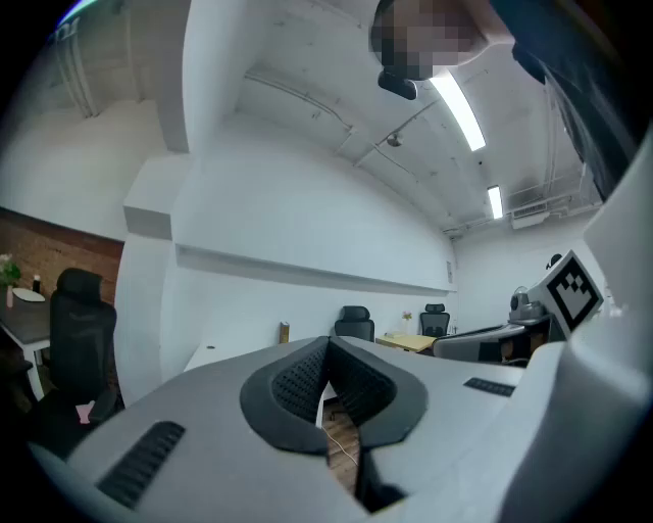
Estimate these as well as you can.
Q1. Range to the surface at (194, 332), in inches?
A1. 35.0 inches.

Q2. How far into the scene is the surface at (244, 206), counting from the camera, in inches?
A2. 44.8 inches.

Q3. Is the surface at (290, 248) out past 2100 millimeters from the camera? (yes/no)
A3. No.

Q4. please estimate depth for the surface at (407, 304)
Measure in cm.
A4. 230.4 centimeters.

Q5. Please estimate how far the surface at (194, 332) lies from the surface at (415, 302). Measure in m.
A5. 3.007 meters.

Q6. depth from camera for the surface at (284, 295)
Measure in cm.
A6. 133.6 centimeters.

